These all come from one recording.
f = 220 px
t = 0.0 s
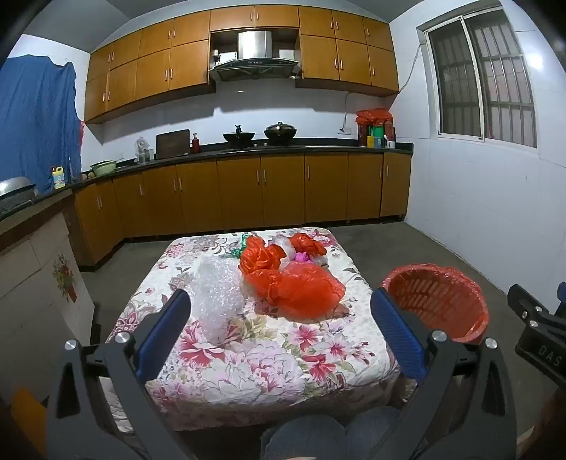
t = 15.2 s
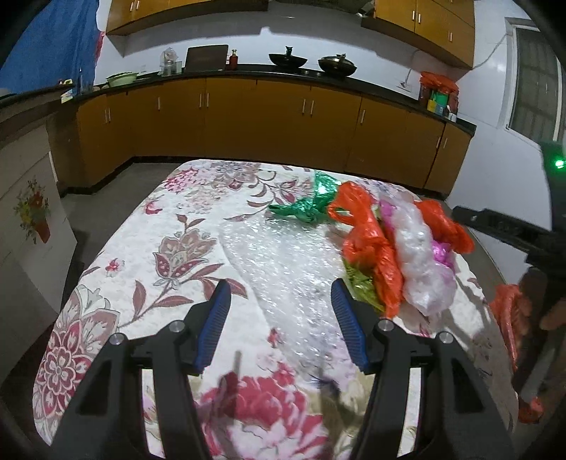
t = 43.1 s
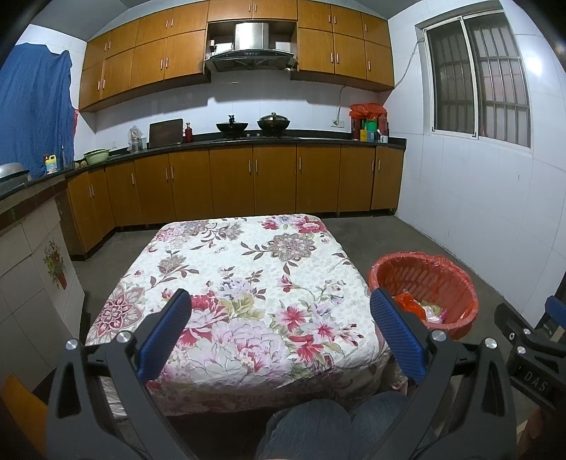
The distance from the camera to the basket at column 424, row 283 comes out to 1.6 ft.
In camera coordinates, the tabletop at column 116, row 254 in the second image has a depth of 0.7 ft.
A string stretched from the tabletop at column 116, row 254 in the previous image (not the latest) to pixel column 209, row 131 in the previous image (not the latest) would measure 5.0 ft.
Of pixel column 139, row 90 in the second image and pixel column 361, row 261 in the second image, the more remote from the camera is pixel column 139, row 90 in the second image.
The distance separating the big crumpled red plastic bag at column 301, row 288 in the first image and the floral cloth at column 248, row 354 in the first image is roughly 0.5 ft.
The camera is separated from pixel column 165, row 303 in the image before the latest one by 0.6 ft.
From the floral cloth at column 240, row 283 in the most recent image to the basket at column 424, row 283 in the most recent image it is 1.6 ft.
